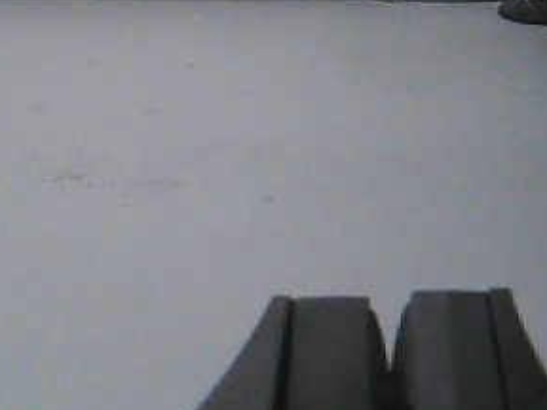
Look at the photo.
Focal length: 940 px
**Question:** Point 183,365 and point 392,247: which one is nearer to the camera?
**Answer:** Point 183,365

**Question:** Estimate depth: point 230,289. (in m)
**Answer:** 1.94 m

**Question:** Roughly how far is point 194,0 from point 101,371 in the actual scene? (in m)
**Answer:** 2.67 m

